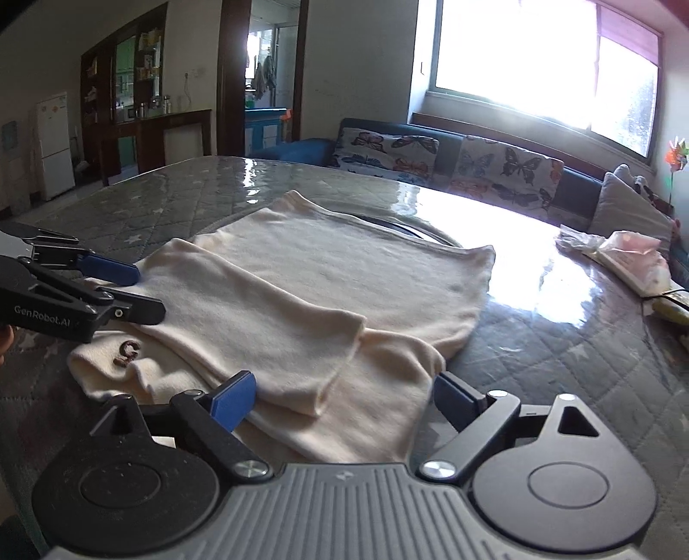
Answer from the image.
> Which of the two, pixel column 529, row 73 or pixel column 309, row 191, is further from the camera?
Depth comparison of pixel column 529, row 73 and pixel column 309, row 191: the farther is pixel column 529, row 73.
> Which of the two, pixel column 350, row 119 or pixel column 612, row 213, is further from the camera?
Depth comparison of pixel column 350, row 119 and pixel column 612, row 213: the farther is pixel column 350, row 119.
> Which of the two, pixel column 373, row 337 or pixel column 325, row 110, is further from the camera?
Depth comparison of pixel column 373, row 337 and pixel column 325, row 110: the farther is pixel column 325, row 110.
